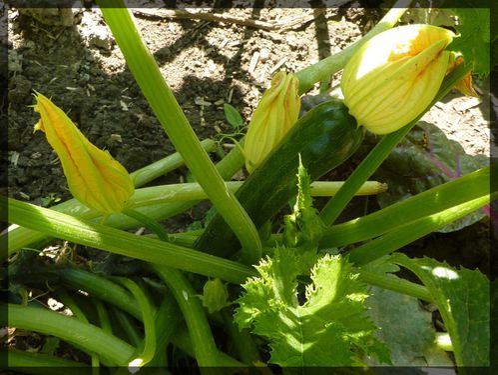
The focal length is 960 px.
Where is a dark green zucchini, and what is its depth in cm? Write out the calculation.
Position in the image: (280, 170)
Edge pixels: (201, 250), (348, 114)
Size in pixels = sqrt((348 - 201)^2 + (250 - 114)^2) = 200 px
Real size: about 16.2 cm
Distance from the camera = focal length * real size / size in pixels = 960 * 16.2 / 200 = 77.8 cm
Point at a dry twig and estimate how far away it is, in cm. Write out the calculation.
Position in the image: (231, 18)
Edge pixels: (135, 14), (320, 14)
Size in pixels = 320 - 135 = 185 px
Real size: about 21.8 cm
Distance from the camera = focal length * real size / size in pixels = 960 * 21.8 / 185 = 113.1 cm
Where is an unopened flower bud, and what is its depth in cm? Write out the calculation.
Position in the image: (84, 162)
Edge pixels: (35, 95), (122, 210)
Size in pixels = sqrt((122 - 35)^2 + (210 - 95)^2) = 144 px
Real size: about 10.4 cm
Distance from the camera = focal length * real size / size in pixels = 960 * 10.4 / 144 = 69.3 cm
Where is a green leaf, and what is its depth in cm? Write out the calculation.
Position in the image: (310, 318)
Edge pixels: (245, 284), (386, 350)
Size in pixels = sqrt((386 - 245)^2 + (350 - 284)^2) = 156 px
Real size: about 10.7 cm
Distance from the camera = focal length * real size / size in pixels = 960 * 10.7 / 156 = 65.8 cm
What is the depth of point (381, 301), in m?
0.905
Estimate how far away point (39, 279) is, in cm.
82.4
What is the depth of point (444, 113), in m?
1.082
